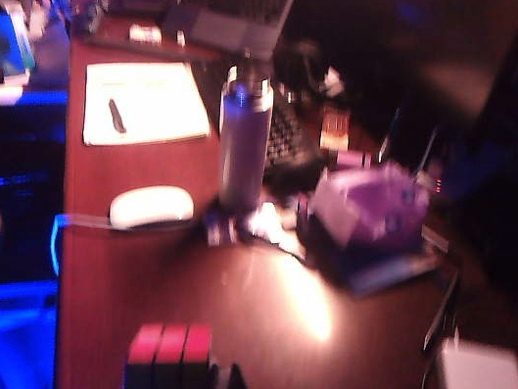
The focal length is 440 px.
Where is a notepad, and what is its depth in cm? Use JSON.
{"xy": [143, 102], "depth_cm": 87.8}
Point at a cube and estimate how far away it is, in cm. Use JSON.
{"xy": [167, 376], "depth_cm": 30.9}
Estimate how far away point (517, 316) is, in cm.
56.3
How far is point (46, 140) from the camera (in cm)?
111.3
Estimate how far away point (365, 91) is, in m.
0.980
